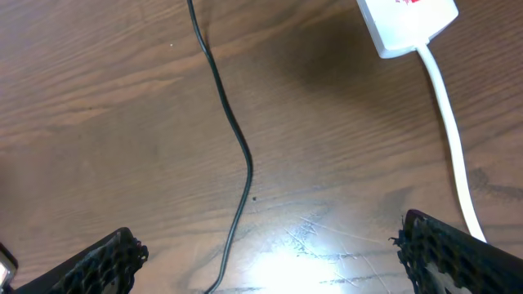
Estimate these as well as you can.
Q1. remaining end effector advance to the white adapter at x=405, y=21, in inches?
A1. 6.7

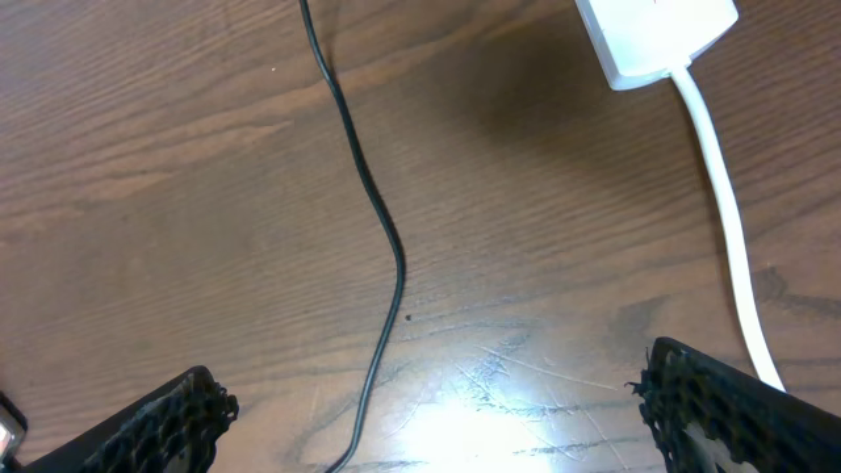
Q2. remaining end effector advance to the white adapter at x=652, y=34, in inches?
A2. 6.7

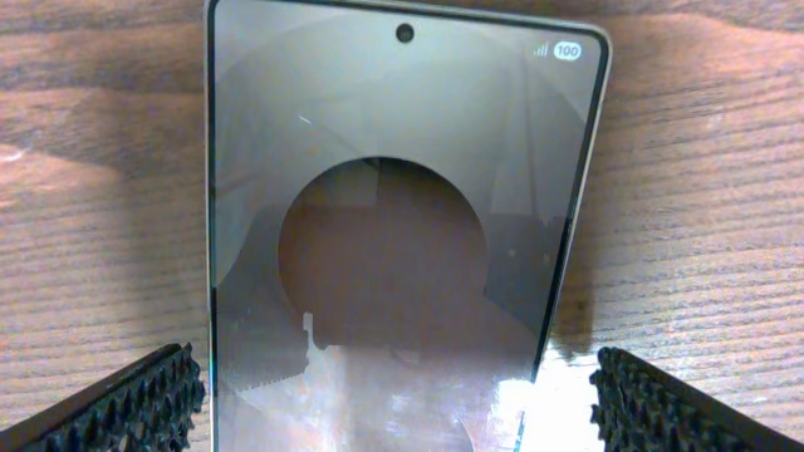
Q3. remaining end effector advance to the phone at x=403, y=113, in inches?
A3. 0.4

